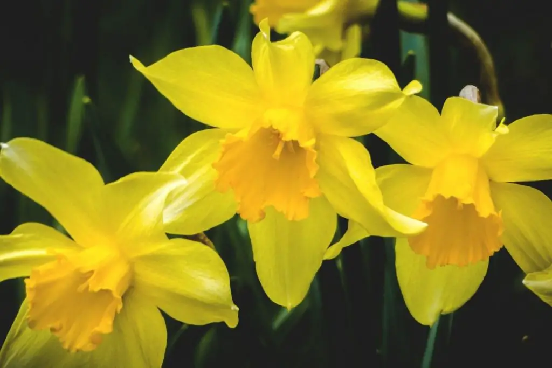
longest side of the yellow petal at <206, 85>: 4 cm
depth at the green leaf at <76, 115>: 36 cm
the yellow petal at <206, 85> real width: 2 cm
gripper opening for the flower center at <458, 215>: 3 cm
